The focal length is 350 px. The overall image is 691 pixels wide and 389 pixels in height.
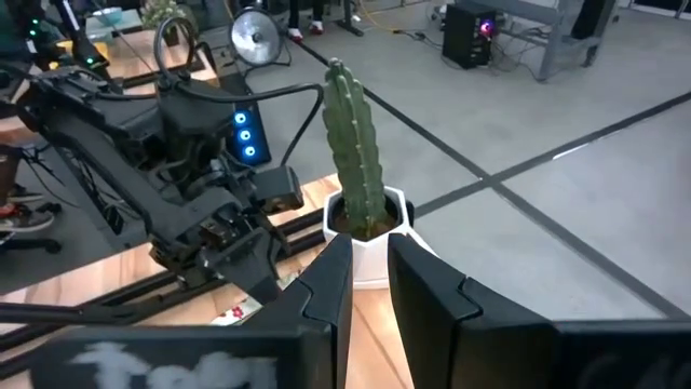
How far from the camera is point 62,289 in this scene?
65.4 cm

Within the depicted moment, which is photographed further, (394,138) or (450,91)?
(450,91)

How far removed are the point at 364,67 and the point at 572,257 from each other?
8.857 ft

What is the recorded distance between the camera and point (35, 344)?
56.9cm

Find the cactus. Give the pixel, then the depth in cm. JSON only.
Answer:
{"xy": [351, 142], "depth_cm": 46.0}

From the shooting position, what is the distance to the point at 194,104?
321 millimetres

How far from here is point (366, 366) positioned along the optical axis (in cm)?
50.6

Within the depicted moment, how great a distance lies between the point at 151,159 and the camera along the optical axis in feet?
1.216

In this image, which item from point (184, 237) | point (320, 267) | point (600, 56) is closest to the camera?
point (320, 267)

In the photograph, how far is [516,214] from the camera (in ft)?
6.217

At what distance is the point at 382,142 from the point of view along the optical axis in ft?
8.335

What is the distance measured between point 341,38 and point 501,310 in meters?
4.800

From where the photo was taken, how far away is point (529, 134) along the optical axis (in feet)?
8.100

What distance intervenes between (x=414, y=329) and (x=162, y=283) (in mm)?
659

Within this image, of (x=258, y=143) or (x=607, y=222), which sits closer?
(x=607, y=222)

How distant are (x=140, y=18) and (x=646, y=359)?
88.84 inches

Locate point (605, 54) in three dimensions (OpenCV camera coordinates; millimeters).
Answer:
(2541, -1347, 3377)

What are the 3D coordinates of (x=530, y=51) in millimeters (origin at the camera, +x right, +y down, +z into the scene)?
(1829, -1388, 3410)
